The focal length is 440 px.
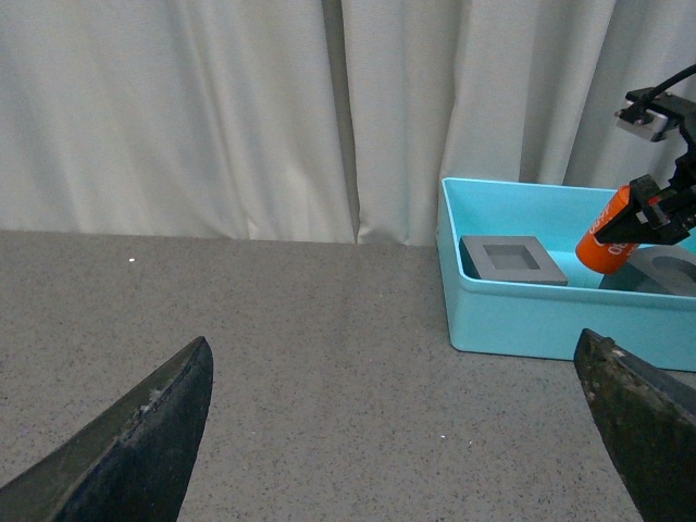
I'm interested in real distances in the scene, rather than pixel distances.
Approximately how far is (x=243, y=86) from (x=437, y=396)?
43.3 cm

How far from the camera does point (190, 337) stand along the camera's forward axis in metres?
0.483

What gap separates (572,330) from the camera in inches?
17.01

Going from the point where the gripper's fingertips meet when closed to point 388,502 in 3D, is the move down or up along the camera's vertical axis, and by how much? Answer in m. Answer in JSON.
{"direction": "down", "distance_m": 0.165}

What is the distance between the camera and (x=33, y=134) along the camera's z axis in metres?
0.585

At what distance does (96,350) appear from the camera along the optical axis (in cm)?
46.3

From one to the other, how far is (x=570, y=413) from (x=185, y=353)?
0.420 meters

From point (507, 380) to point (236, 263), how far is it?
379 mm

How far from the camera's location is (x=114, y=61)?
20.43 inches

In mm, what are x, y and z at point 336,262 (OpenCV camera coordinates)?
(-15, -8, 617)

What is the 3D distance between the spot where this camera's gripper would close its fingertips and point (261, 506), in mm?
294

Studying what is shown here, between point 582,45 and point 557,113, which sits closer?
point 582,45

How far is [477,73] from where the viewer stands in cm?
50.8

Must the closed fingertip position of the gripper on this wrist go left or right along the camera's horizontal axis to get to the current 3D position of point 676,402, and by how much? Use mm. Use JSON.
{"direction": "right", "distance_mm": 46}

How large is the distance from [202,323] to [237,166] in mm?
224

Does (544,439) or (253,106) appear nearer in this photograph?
(544,439)

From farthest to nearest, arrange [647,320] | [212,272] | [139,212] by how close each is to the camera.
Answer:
1. [139,212]
2. [212,272]
3. [647,320]

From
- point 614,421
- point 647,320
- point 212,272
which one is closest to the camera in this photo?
point 614,421

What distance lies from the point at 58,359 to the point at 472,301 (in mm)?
431

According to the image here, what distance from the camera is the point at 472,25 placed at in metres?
0.480

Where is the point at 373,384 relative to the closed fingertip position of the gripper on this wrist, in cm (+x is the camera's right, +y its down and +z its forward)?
(1.6, 9.8, 33.2)

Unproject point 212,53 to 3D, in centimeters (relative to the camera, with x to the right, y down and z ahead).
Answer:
(-16.2, -25.8, 52.0)

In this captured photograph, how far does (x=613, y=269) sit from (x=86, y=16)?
657 mm

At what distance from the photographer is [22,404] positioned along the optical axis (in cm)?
40.4

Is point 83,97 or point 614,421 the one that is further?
point 83,97

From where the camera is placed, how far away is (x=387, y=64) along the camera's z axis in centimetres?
50.4

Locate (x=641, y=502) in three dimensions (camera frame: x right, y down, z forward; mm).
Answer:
(56, 44, 81)
